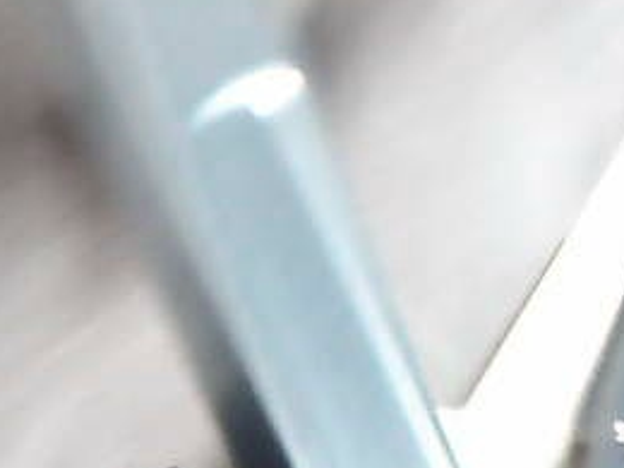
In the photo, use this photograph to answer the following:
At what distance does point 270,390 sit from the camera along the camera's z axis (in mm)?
151

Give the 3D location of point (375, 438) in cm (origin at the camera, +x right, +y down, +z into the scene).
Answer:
(0.9, 3.0, 16.1)

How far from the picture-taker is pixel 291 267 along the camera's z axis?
159 mm

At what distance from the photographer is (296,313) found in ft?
0.513

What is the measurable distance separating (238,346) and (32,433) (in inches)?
2.62

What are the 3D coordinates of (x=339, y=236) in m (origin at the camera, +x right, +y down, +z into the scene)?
(0.004, 0.000, 0.169)

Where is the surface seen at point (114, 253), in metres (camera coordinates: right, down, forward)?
(-0.040, 0.004, 0.219)

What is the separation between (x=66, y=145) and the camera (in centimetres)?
20.0

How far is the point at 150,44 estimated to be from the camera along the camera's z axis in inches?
6.09

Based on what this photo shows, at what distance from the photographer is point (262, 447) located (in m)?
0.151

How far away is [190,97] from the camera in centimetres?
15.6

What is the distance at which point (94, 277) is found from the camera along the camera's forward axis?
213 millimetres

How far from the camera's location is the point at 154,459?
0.241 meters
